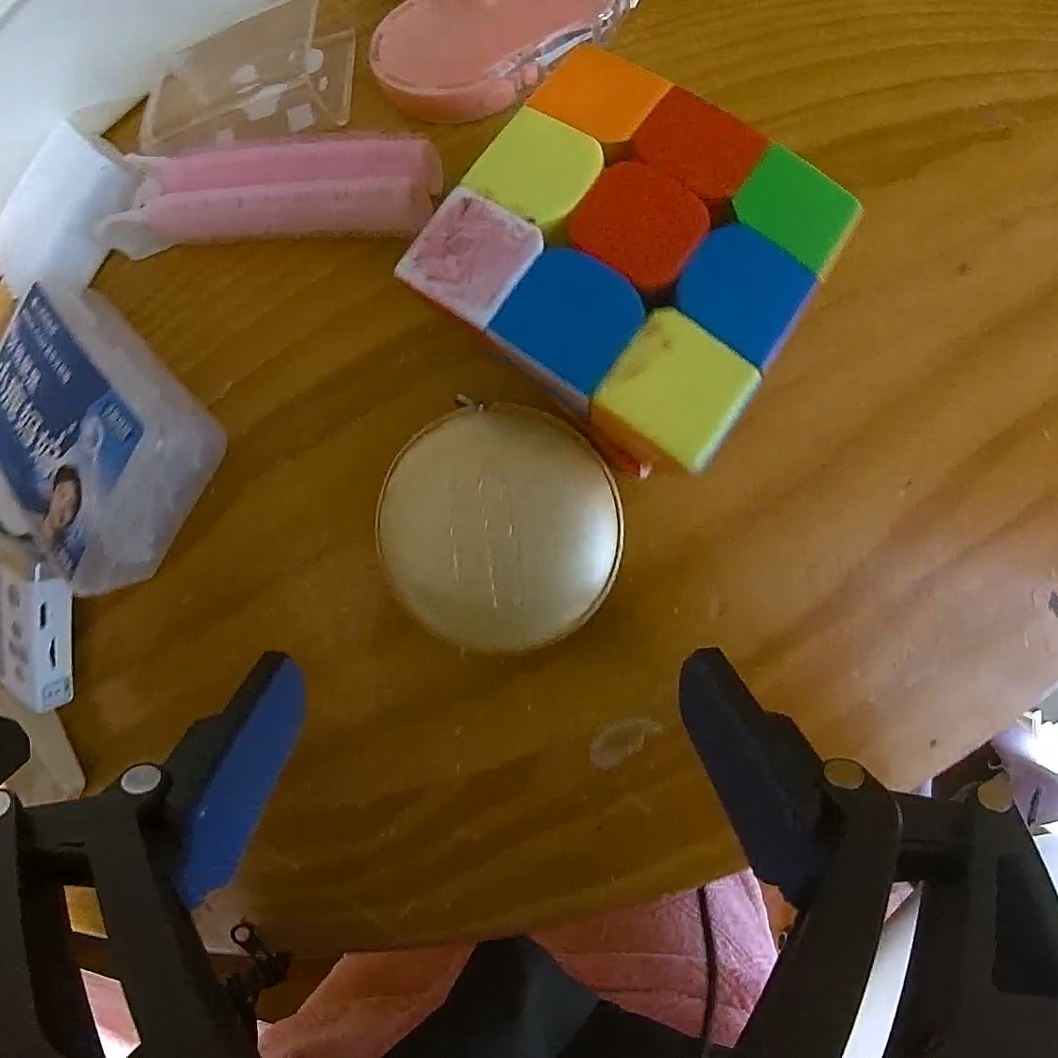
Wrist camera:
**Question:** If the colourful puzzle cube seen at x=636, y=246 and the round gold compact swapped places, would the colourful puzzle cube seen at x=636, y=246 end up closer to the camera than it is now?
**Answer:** no

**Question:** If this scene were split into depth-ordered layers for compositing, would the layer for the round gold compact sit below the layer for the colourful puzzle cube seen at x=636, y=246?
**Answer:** yes

